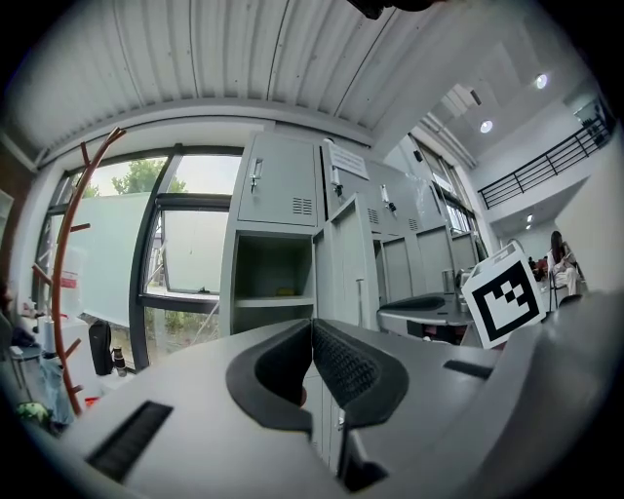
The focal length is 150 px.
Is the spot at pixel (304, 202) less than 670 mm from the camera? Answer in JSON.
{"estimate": true}

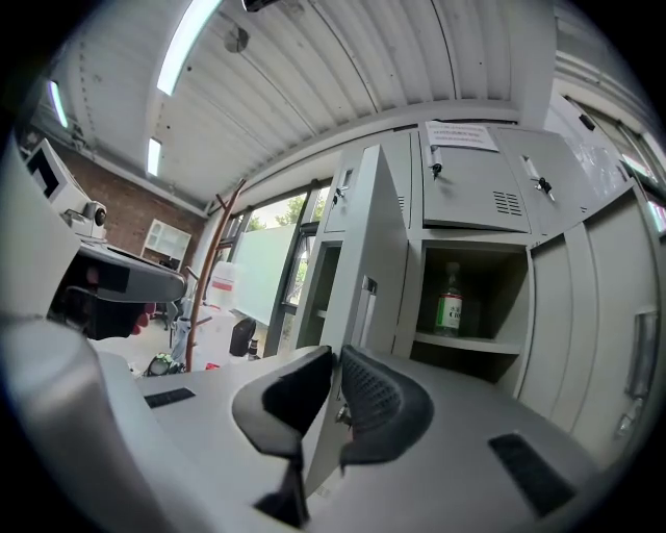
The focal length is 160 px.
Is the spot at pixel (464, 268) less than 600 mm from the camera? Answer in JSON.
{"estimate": true}

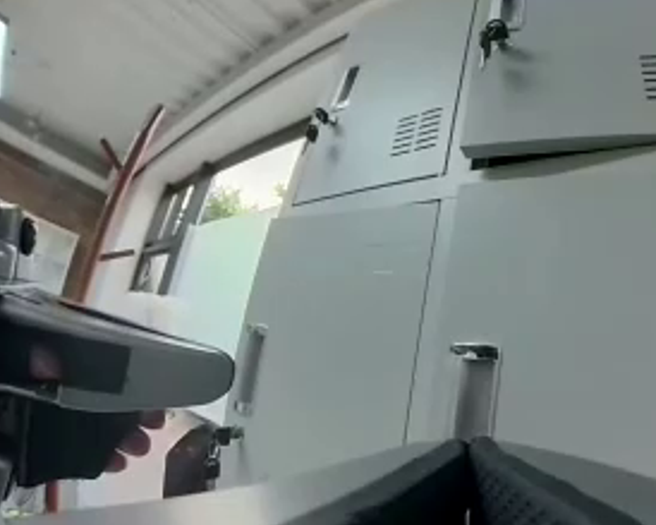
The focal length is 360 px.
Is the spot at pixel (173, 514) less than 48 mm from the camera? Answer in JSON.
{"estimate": false}

